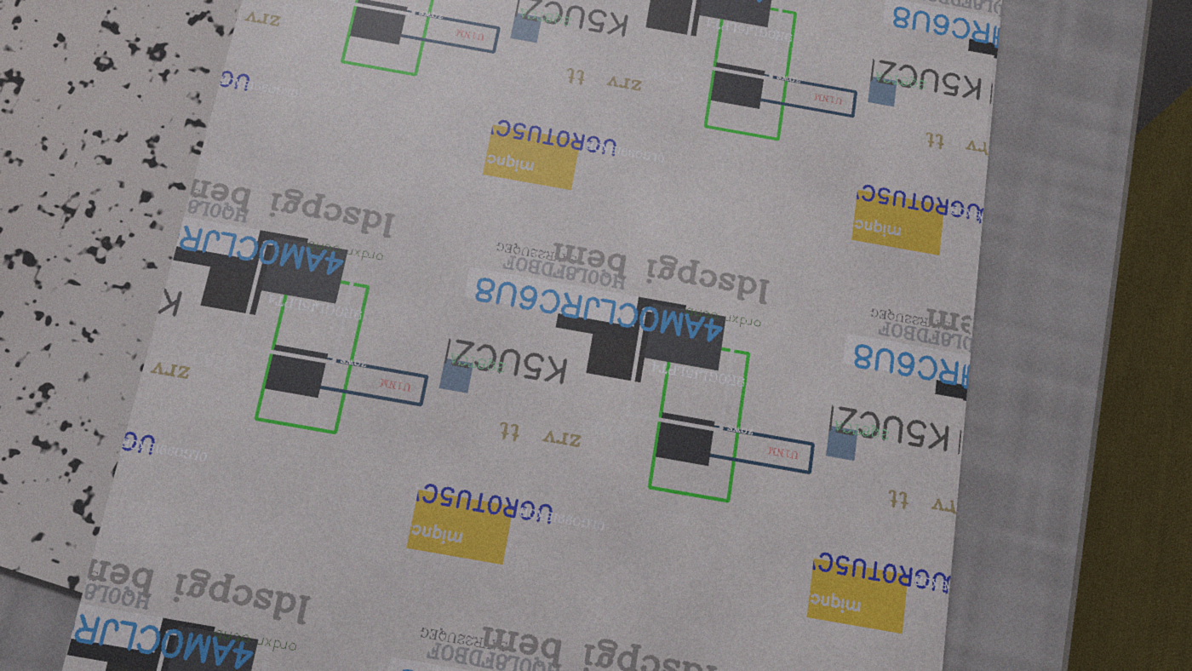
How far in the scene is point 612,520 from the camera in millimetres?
233

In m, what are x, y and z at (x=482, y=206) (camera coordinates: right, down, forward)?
(-0.022, -0.025, 0.247)

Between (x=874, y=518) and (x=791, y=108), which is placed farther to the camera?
(x=791, y=108)

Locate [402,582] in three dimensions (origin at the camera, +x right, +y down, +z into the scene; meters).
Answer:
(-0.034, 0.044, 0.228)

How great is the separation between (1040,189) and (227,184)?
0.170 metres

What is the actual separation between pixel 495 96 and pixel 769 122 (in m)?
0.055

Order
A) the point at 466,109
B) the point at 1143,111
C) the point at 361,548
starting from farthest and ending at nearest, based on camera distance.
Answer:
the point at 1143,111 > the point at 466,109 > the point at 361,548

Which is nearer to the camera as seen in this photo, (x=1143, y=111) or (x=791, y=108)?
(x=791, y=108)

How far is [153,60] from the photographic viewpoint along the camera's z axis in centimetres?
27.0

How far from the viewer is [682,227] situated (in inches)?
9.79

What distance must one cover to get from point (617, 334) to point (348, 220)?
0.056m

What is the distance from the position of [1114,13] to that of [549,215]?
0.142m

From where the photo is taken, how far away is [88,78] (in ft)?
0.879

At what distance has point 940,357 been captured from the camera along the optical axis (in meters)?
0.245

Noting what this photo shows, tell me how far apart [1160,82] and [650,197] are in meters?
1.085

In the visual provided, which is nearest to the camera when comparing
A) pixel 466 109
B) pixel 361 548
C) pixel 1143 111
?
pixel 361 548

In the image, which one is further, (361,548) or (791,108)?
(791,108)

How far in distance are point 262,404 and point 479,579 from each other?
5.1 centimetres

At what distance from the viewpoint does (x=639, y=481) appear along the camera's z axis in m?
0.235

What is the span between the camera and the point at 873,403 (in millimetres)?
242

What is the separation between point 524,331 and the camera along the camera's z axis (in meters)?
0.241

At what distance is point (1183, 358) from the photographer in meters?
0.827

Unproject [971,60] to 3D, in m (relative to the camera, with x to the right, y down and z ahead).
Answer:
(0.077, -0.056, 0.262)
